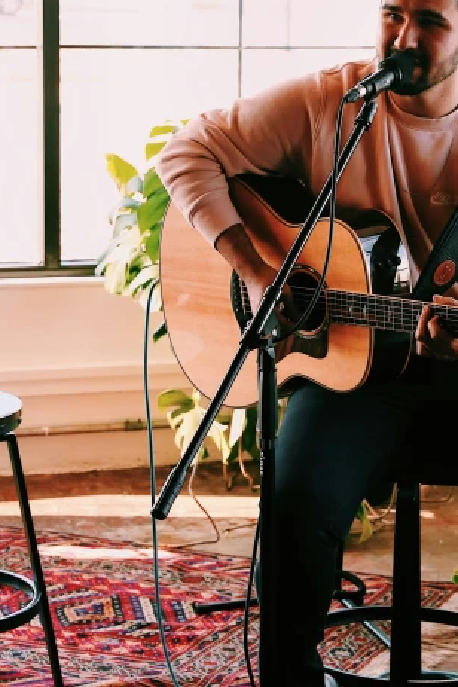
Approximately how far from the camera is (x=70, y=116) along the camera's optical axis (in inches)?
169

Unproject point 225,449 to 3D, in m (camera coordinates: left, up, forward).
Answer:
(0.01, -0.28, 3.77)

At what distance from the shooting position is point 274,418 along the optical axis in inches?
71.7

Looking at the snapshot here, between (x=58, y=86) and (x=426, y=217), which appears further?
(x=58, y=86)

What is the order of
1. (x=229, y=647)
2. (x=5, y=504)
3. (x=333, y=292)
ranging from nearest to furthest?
(x=333, y=292), (x=229, y=647), (x=5, y=504)

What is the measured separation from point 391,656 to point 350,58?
98.7 inches

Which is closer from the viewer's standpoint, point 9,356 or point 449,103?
point 449,103

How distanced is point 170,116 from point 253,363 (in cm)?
196

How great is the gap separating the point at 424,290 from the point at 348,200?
218mm

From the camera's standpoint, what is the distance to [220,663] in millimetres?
2932

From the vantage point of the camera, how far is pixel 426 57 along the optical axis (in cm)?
227

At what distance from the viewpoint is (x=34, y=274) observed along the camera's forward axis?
4280mm

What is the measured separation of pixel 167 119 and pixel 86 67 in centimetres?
33

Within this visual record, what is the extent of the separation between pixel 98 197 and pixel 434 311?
95.5 inches

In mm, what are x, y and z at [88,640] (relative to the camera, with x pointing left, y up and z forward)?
(294, -619, 3037)

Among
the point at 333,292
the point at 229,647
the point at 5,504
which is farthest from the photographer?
the point at 5,504

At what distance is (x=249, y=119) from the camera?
8.28 feet

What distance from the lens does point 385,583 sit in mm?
3360

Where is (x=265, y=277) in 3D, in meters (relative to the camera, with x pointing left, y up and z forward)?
(-0.06, 0.11, 2.43)

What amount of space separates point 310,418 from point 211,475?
79.0 inches

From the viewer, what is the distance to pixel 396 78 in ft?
6.63

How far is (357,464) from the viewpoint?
221cm
